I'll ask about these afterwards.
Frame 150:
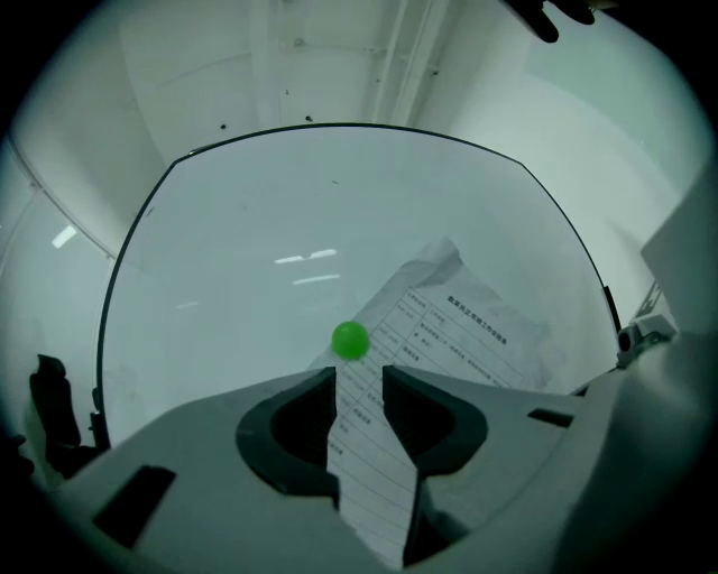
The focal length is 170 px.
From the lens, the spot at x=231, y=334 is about 12.8 cm away.
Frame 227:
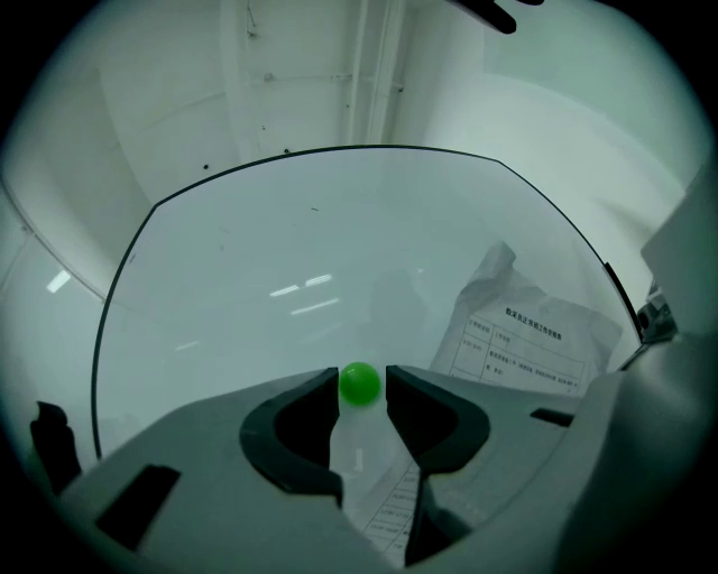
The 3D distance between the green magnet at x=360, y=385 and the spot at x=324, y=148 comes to 48.8 cm.
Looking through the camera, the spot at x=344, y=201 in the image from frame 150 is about 20.5 cm away.
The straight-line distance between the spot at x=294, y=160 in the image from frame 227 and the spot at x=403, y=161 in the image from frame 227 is 24.0 cm.
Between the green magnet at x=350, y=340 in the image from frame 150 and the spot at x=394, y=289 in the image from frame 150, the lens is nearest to the green magnet at x=350, y=340 in the image from frame 150.
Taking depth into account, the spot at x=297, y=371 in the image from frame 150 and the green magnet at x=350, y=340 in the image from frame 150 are 5.0 cm apart.
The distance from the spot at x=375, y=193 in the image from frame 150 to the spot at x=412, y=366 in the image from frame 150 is 21.5 cm.
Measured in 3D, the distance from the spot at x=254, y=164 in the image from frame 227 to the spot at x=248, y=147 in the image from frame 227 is 201.7 cm.
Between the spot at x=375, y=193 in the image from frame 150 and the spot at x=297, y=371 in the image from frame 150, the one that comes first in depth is the spot at x=297, y=371 in the image from frame 150.
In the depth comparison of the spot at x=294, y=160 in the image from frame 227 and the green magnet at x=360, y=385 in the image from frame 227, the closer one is the green magnet at x=360, y=385 in the image from frame 227.
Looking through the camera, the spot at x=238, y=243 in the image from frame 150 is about 16.6 cm away.
